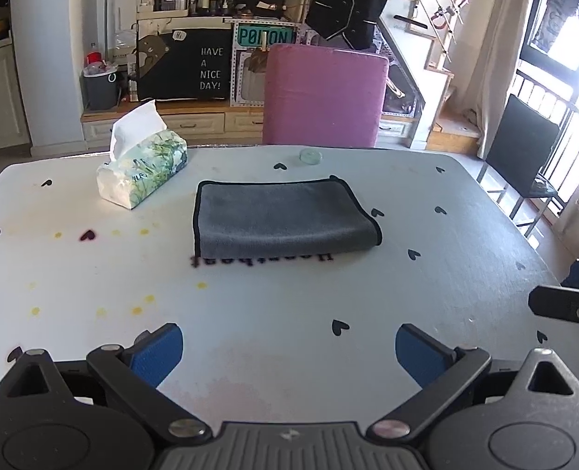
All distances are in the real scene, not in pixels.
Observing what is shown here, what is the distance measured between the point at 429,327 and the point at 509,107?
1.713 meters

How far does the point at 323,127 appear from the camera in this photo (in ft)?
6.642

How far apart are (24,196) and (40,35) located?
1.708 m

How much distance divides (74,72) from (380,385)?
89.03 inches

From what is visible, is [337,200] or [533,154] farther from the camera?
[533,154]

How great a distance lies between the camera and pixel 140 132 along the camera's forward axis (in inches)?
22.17

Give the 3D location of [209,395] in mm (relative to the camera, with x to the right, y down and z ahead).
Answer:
(-89, 178, 347)

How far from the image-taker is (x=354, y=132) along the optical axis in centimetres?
210.8

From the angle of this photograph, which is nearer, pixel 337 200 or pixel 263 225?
pixel 263 225

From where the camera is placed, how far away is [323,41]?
1.881 metres

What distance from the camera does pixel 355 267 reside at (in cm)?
52.3

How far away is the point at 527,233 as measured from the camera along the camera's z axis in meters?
1.834

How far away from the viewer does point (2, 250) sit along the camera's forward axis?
0.437 m

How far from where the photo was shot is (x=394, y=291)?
0.497 m

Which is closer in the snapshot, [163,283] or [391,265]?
[163,283]

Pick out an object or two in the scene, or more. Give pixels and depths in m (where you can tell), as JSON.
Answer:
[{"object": "tissue pack", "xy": [141, 168], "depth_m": 0.544}, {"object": "grey towel", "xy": [281, 217], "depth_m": 0.570}, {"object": "pink chair", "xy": [324, 94], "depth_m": 1.900}, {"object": "small clear lid", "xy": [311, 156]}, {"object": "white table", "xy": [243, 303], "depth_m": 0.448}, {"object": "dark chair", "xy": [521, 154], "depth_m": 1.540}]

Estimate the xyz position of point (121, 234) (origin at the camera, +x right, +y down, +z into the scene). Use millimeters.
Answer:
(-270, -3, 510)

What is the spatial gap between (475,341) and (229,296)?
36.5 centimetres
